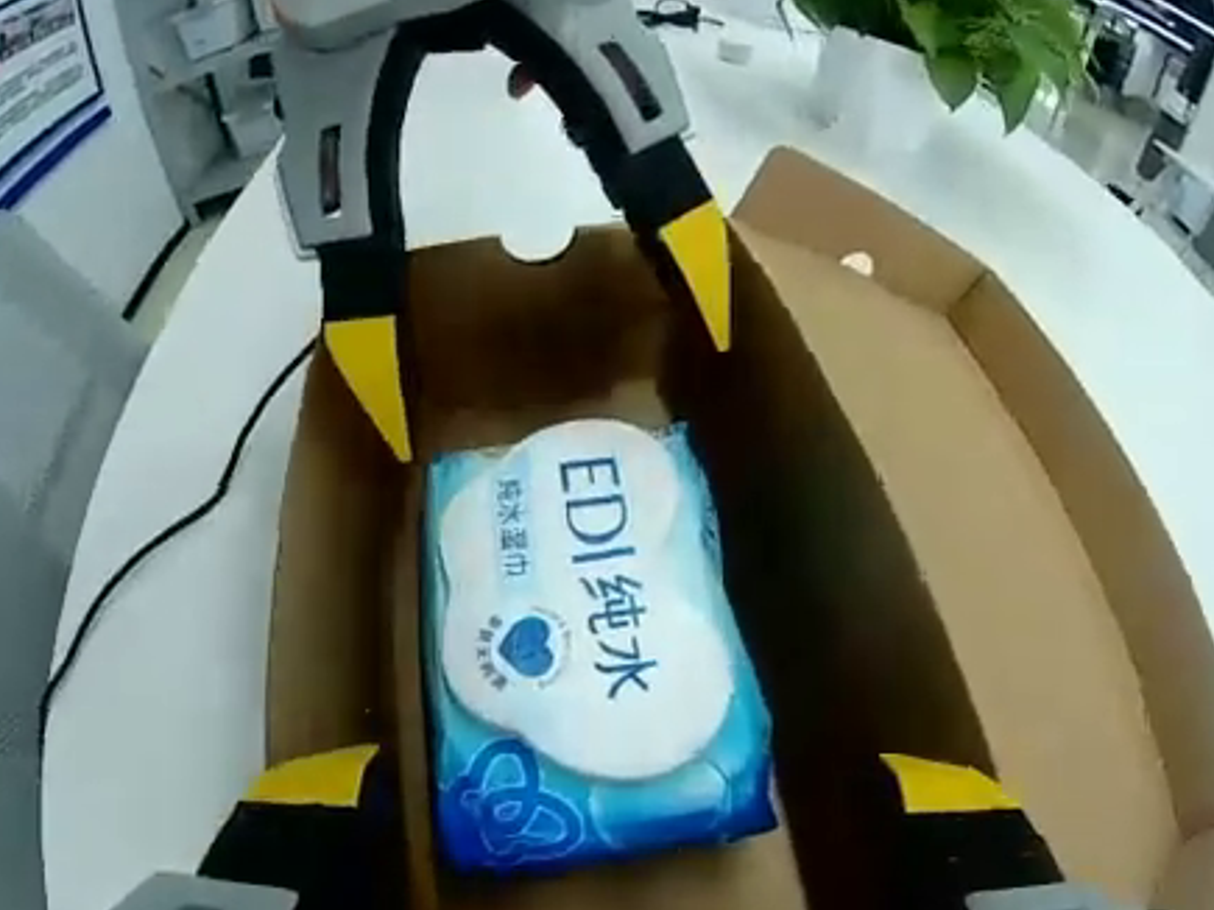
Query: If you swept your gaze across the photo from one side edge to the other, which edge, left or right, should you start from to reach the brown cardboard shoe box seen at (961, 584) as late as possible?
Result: left
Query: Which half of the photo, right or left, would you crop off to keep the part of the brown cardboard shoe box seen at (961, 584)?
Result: left
